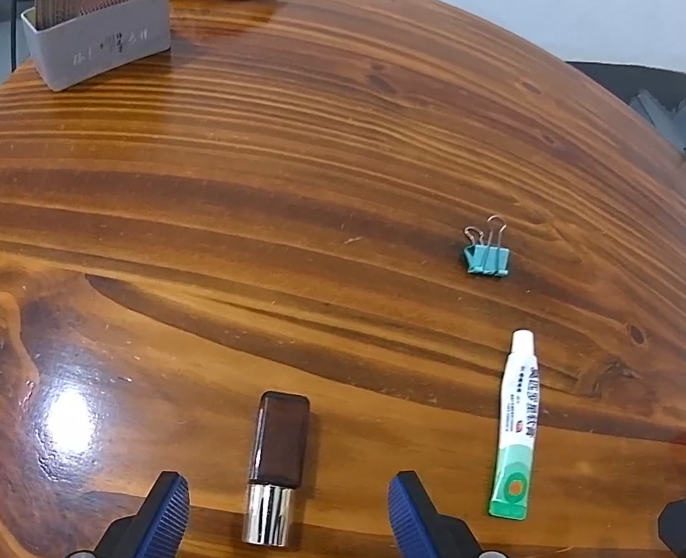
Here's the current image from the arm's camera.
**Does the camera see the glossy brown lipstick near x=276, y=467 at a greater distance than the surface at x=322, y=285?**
No.

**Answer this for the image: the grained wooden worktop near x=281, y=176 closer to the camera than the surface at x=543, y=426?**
No.

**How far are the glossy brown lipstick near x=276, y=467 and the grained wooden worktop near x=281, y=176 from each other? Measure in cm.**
16.4 cm.

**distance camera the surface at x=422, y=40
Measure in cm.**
40.8 cm.

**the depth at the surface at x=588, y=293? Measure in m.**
0.268 m.

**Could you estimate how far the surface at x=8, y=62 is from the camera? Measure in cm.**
133.2 cm.

